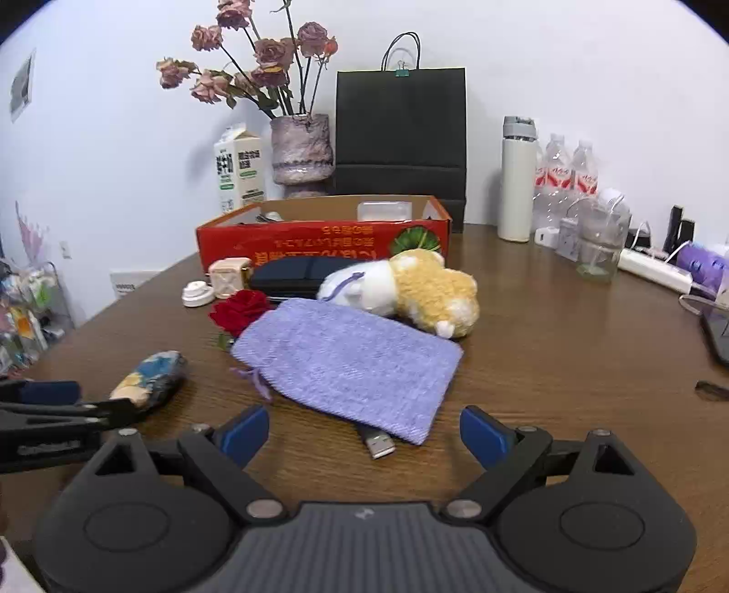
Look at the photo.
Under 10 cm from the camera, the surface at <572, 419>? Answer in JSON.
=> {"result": false}
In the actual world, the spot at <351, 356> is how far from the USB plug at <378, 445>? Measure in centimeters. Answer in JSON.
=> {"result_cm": 7.1}
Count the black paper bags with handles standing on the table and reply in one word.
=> One
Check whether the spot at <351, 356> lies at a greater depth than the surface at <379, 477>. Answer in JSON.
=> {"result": true}
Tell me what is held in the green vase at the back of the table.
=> Dried-looking flowers, but the vase is pinkish-grey.
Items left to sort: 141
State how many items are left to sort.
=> 141 items
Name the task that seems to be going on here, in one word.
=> Tidying
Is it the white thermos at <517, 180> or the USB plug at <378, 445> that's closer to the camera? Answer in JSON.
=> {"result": "USB plug"}
